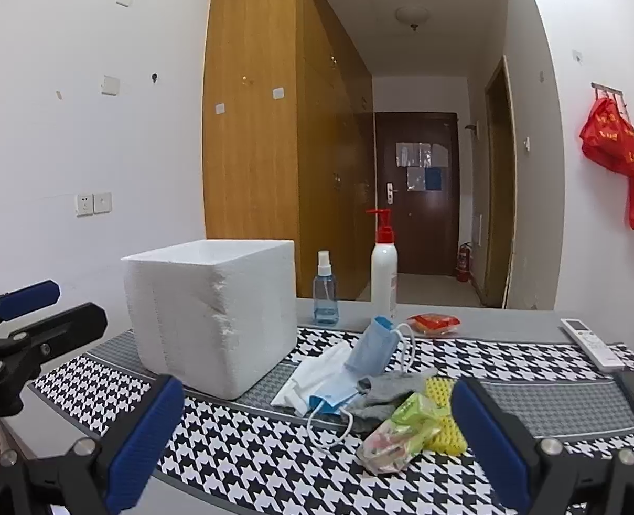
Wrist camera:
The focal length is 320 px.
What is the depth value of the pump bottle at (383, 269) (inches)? 18.8 inches
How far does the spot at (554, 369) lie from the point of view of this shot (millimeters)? 337 millimeters
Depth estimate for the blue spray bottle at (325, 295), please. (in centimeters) 54.8 centimeters
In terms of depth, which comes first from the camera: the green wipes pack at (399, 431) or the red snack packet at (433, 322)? the green wipes pack
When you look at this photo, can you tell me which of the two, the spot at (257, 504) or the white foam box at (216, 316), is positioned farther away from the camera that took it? the white foam box at (216, 316)
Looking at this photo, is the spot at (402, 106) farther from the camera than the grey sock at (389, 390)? yes
